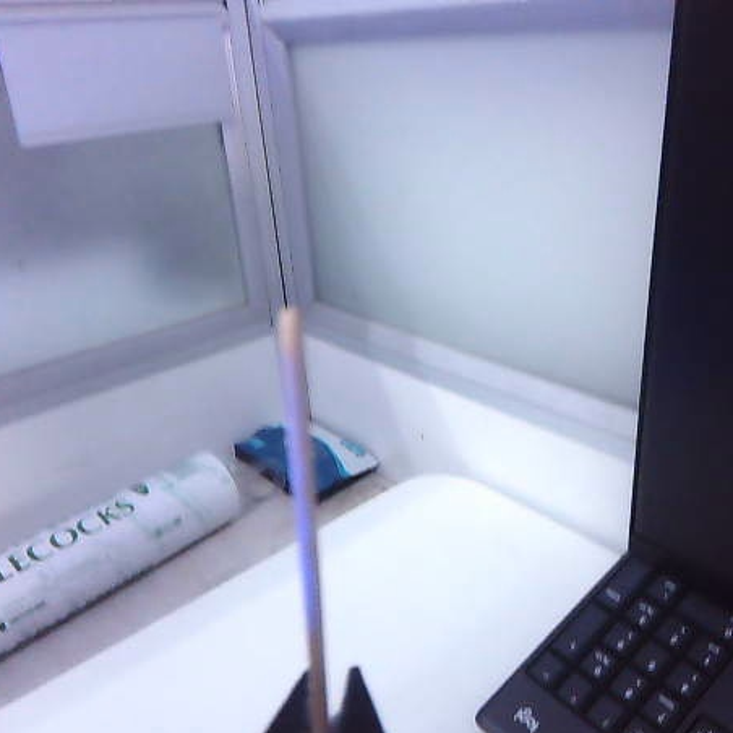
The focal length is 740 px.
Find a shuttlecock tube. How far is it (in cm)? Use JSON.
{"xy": [57, 568], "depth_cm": 54.0}
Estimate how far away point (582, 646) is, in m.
0.395
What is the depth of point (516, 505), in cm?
57.5
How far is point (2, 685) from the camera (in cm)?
50.5
